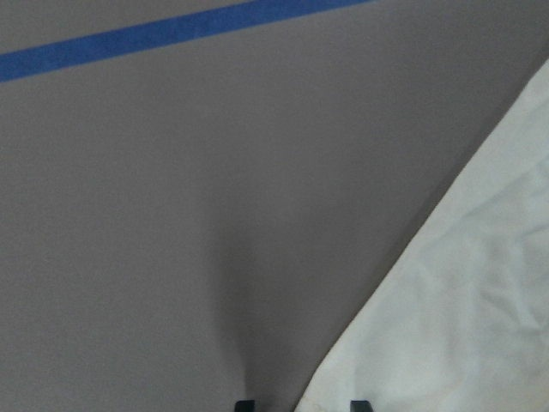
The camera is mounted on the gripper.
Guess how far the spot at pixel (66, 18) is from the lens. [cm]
~14.7cm.
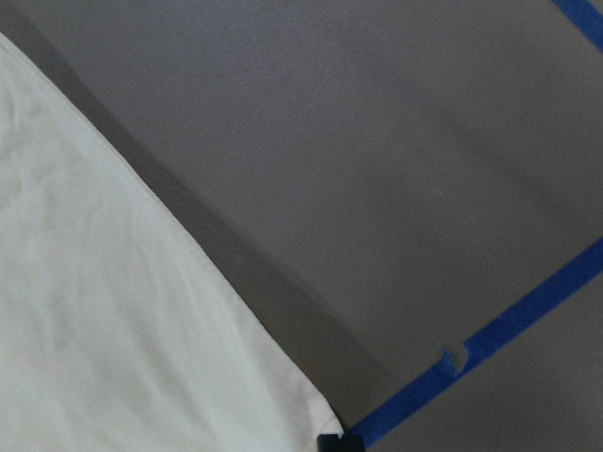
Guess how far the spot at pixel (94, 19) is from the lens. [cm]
~21.1cm.
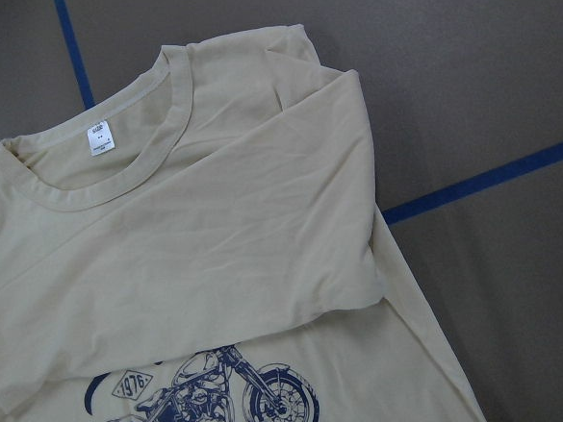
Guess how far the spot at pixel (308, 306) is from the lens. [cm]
~29.6cm.
